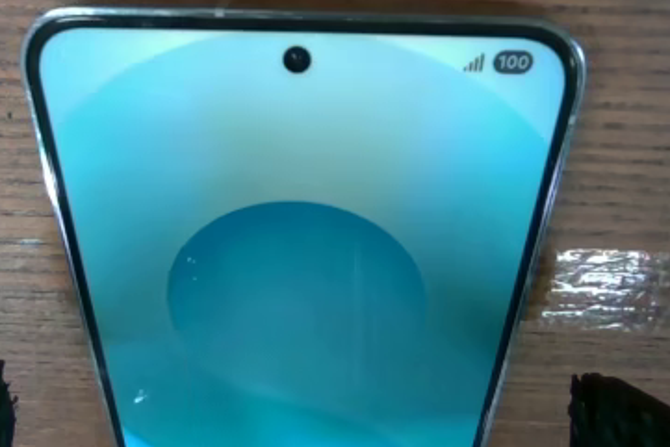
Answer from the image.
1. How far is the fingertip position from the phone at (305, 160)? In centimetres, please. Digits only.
4.0
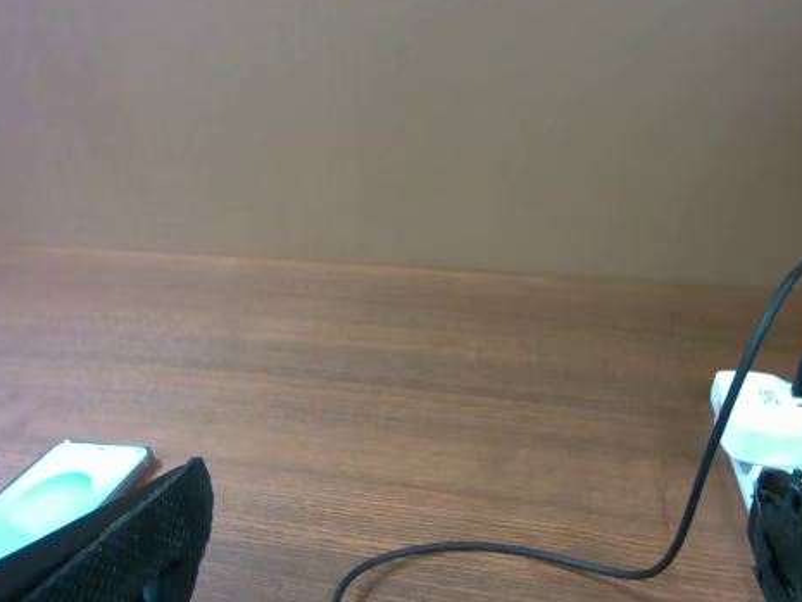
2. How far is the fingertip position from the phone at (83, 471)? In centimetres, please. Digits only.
35.8
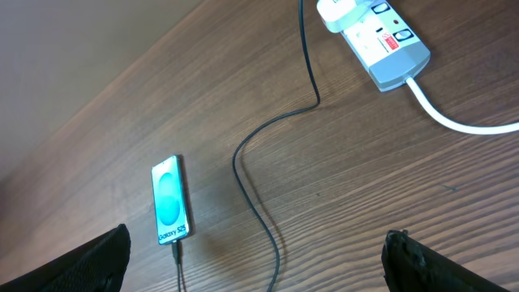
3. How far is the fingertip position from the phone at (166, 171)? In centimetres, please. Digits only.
41.6
